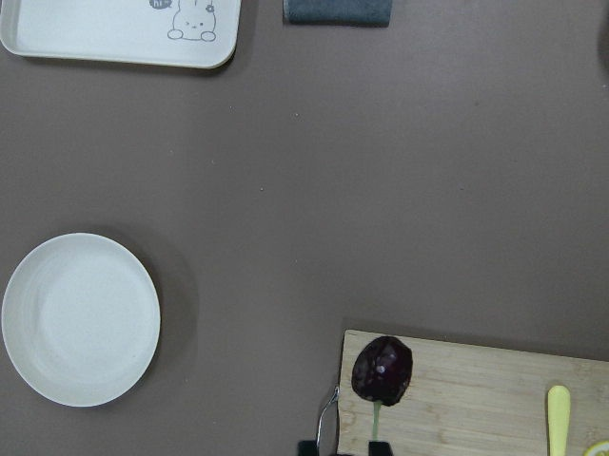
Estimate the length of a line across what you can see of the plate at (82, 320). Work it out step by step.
Real span ≈ 20.2 cm
Opposite edges: (80, 233), (80, 407)
Span in the image = 407 − 233 = 174 px
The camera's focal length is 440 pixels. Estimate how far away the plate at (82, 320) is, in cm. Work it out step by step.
Depth = focal length × real span / span in the image = 440 × 20.2 / 174 = 51.1 cm
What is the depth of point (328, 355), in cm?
49.6
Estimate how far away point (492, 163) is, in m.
0.48
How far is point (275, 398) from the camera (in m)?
0.50
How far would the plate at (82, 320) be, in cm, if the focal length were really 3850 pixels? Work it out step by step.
Depth = focal length × real span / span in the image = 3850 × 20.2 / 174 = 447.0 cm
